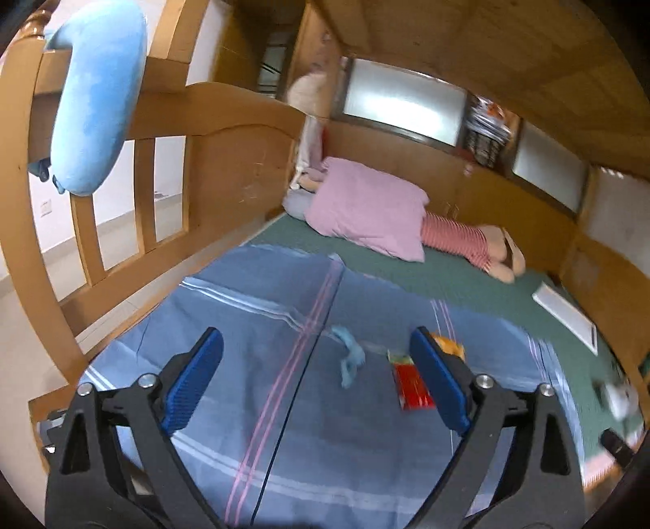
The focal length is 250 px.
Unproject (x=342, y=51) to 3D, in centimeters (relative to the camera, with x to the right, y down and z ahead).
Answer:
(15.8, -120.4, 105.1)

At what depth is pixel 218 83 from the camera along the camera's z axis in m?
0.421

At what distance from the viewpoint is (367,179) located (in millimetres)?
1034

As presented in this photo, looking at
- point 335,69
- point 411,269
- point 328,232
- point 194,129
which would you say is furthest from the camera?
point 335,69

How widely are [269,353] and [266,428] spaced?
14.3cm

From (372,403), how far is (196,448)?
0.905 feet

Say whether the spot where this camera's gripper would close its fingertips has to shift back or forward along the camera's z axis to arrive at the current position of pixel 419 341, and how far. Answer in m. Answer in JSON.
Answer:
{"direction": "back", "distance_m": 0.030}

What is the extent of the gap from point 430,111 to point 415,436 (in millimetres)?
1552

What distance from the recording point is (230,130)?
0.553 meters

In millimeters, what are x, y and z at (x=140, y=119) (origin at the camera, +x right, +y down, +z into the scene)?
(-275, -224, 274)

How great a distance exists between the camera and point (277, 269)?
2.136 ft

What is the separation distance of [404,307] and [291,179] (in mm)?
783

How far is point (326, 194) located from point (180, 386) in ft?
3.004

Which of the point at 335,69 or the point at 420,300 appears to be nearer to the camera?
the point at 420,300

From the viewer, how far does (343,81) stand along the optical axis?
1217 millimetres

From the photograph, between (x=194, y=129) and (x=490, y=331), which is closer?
(x=194, y=129)

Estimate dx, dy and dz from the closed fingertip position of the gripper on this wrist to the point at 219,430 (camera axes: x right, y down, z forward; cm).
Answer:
(-12.8, 19.0, 13.1)

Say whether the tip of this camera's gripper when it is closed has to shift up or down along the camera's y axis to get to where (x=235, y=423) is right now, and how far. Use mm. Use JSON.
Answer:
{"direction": "down", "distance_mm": 186}

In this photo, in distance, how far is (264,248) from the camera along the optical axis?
738 mm

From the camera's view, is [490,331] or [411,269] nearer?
[490,331]

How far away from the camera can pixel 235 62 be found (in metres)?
1.776

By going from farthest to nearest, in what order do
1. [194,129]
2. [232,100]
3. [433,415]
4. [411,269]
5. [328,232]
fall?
[328,232] → [411,269] → [232,100] → [194,129] → [433,415]

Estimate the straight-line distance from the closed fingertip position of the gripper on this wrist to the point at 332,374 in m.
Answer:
0.308

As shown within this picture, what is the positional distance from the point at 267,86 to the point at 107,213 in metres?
2.463

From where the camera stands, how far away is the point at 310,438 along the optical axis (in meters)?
0.283

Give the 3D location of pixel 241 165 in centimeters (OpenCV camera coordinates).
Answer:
(-21.5, -28.1, 67.0)

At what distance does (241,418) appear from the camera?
11.37 inches
